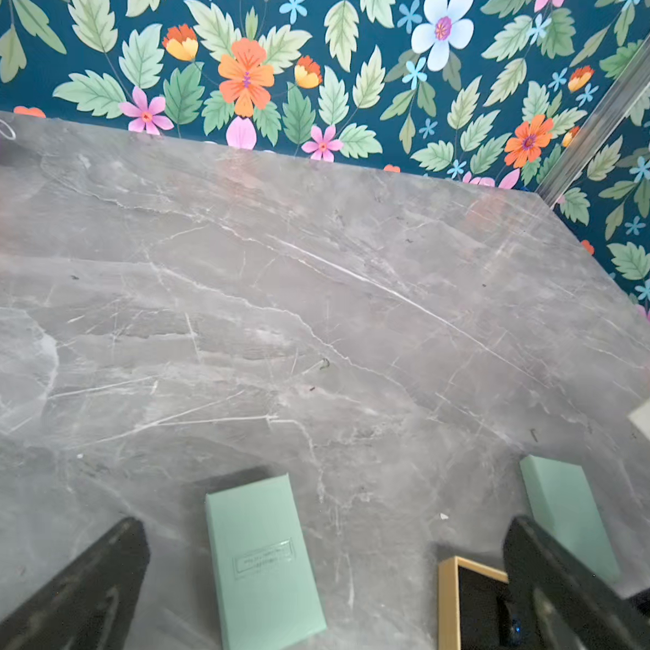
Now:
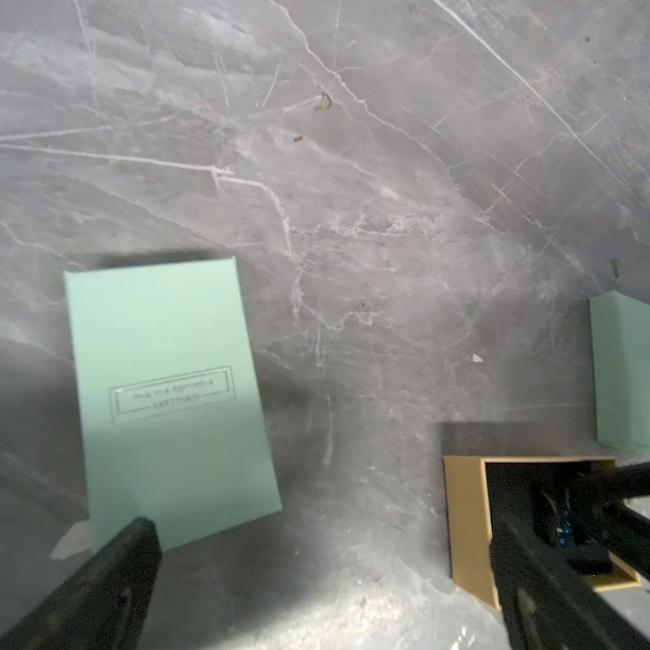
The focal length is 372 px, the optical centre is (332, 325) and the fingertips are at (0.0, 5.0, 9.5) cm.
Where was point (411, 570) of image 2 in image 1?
out of view
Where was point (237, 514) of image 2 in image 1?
[302, 633]
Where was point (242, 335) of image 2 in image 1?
[295, 519]
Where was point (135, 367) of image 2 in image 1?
[243, 544]
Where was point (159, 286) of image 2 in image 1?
[252, 496]
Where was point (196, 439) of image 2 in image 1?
[277, 585]
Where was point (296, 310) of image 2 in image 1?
[321, 498]
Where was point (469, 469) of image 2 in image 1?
[447, 574]
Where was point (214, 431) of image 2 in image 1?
[286, 580]
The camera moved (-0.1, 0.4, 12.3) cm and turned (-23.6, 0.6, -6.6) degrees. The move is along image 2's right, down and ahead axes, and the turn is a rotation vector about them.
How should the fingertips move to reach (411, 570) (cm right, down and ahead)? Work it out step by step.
Match in image 1: out of view, so can't triangulate
Depth by eye ≈ 14.9 cm
Right of the camera ≈ 3.2 cm
Down from the camera ≈ 9.2 cm
From the fingertips = (right, down, depth) - fingertips = (3.2, 9.2, 14.9) - (0.0, 5.0, 9.5) = (3.2, 4.2, 5.4) cm
If I closed now, would that point be between the fingertips? no
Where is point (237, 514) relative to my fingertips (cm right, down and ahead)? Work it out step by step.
Match in image 1: (302, 633)
Lens distortion: small, but non-square pixels can throw off triangulation
Depth by eye ≈ 11.0 cm
Right of the camera ≈ -2.8 cm
Down from the camera ≈ 5.2 cm
From the fingertips = (right, down, depth) - fingertips = (-2.8, 5.2, 11.0) - (0.0, 5.0, 9.5) = (-2.8, 0.2, 1.5) cm
If I closed now, would that point be between the fingertips? maybe
